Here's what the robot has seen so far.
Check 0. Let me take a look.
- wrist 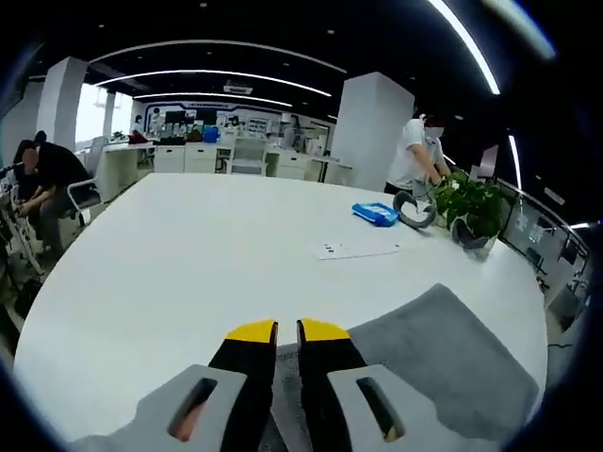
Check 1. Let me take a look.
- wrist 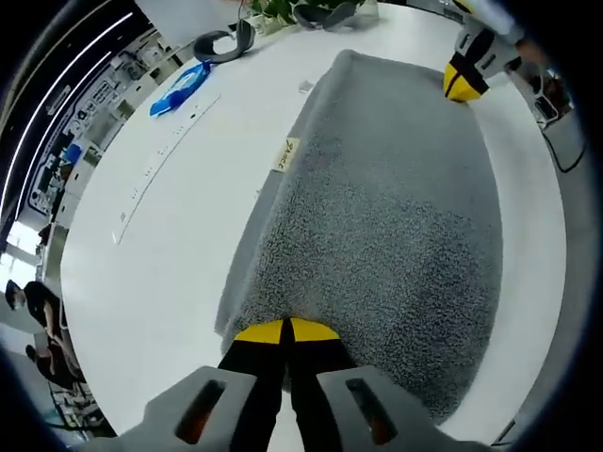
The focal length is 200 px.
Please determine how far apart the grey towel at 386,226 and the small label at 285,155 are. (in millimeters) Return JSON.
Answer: {"answer_mm": 105}
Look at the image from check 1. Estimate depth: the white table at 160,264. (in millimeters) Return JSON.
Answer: {"answer_mm": 173}
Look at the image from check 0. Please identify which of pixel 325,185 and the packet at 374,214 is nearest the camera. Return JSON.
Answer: {"answer": "packet at 374,214"}
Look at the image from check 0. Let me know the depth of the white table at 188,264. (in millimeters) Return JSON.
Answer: {"answer_mm": 249}
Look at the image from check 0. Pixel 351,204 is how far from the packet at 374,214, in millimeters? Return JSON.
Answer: {"answer_mm": 174}
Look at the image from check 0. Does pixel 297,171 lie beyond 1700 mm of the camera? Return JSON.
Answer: {"answer": true}
